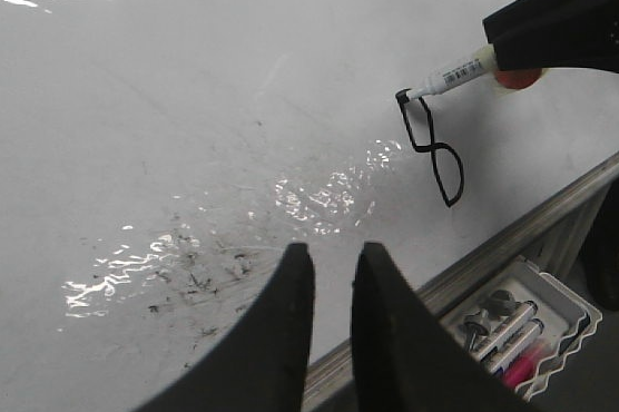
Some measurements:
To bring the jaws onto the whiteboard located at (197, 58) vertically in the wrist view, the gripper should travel 0.7 cm up.
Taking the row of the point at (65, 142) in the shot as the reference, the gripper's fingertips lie below it.
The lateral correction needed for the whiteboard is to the left.
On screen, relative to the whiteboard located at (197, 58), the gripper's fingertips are lower.
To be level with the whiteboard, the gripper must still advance 17.2 cm.
